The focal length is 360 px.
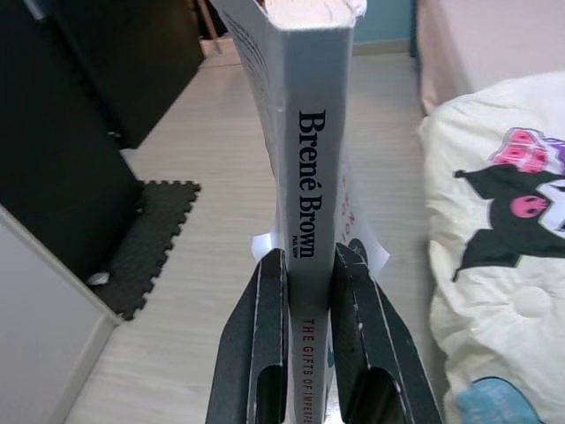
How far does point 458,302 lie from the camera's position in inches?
17.05

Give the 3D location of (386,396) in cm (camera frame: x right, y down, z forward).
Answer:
(1.8, 3.3, 6.5)

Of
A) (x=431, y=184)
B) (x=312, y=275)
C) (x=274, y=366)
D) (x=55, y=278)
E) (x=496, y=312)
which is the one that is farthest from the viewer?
(x=55, y=278)

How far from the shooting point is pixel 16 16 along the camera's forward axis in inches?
34.10

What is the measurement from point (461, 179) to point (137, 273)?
0.966 m

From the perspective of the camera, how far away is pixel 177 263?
1150mm

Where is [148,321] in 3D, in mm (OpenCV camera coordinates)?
(-383, 298, 1008)

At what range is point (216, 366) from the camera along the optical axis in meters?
0.067

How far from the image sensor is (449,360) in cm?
42.9

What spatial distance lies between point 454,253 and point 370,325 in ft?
1.490

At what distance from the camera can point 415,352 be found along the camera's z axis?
0.225 feet

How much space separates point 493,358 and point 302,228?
39.1 cm

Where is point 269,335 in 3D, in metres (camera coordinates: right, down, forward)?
(-0.003, 0.023, 0.070)

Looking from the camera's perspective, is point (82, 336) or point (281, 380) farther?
point (82, 336)

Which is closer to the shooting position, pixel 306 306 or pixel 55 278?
pixel 306 306

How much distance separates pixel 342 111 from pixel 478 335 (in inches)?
16.35

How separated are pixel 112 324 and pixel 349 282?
1103 millimetres

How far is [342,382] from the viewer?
7.8 cm

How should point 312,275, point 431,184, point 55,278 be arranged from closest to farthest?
point 312,275
point 431,184
point 55,278

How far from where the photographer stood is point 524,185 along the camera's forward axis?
0.467m

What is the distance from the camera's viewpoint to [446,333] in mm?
439

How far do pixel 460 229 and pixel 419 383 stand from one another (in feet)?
1.548
